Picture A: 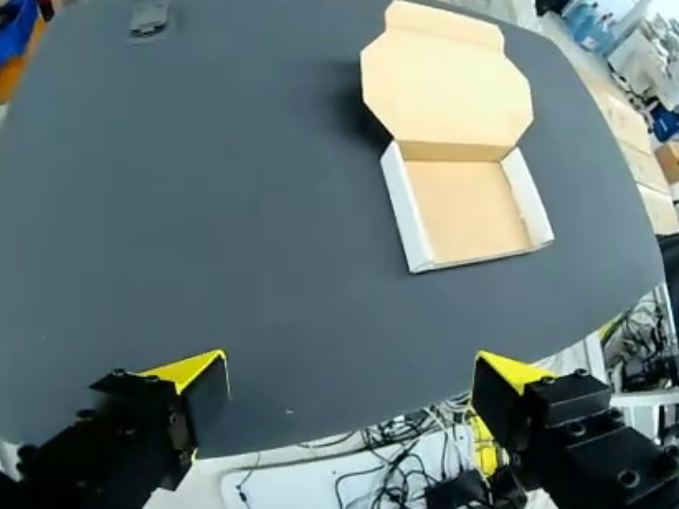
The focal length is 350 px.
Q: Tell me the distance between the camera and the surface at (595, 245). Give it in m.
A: 0.462 m
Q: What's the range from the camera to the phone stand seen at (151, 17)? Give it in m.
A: 0.381 m
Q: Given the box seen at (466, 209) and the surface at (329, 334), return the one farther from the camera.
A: The box seen at (466, 209)
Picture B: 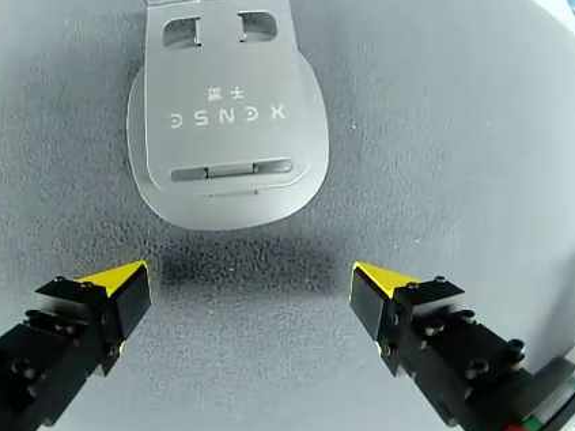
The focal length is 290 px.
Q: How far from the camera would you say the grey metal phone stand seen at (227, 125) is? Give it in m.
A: 0.093 m
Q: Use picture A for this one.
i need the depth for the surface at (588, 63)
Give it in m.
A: 2.439 m
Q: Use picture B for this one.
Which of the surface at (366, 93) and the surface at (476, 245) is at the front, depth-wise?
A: The surface at (366, 93)
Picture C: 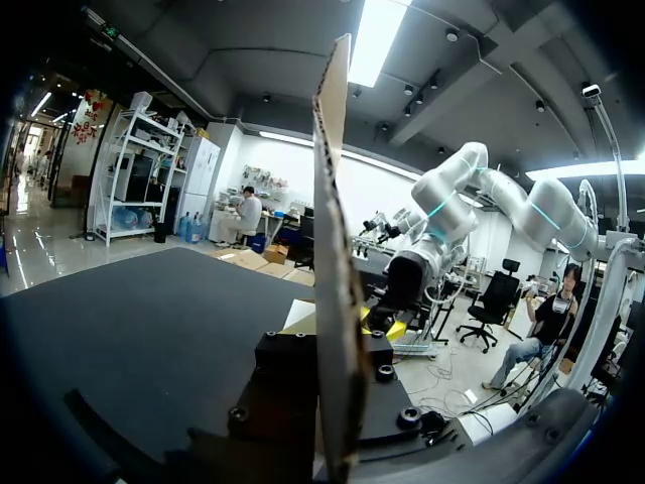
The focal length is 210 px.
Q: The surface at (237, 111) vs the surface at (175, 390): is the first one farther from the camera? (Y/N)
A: Y
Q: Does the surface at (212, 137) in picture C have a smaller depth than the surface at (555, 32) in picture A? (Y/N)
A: N
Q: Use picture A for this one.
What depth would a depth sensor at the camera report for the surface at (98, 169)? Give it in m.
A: 0.311 m
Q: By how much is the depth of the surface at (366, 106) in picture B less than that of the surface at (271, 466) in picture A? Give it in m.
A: 0.723 m
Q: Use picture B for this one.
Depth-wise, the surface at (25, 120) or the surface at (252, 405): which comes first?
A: The surface at (25, 120)
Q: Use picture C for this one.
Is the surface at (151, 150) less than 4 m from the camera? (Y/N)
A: Y
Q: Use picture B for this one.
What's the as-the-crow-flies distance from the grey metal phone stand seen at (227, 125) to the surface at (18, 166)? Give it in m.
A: 0.110 m
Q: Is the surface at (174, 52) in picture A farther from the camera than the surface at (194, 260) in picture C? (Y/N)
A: N
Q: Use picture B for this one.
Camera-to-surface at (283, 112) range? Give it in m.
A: 0.096 m
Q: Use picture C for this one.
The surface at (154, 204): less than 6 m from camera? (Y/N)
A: Y
